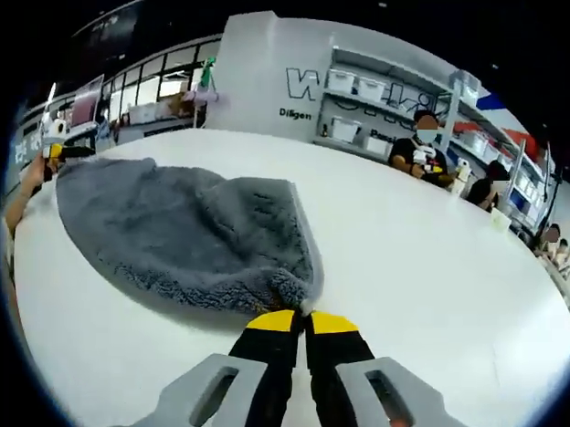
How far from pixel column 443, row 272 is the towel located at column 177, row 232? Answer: 35.2 cm
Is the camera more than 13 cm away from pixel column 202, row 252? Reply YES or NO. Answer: YES
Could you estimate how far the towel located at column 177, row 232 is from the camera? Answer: 18.9 cm
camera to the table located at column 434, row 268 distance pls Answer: 20.7 cm
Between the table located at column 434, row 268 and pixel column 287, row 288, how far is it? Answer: 23.0 cm
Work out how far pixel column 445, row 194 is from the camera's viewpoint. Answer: 72.4 cm
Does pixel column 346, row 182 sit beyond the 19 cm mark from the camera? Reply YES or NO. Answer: YES
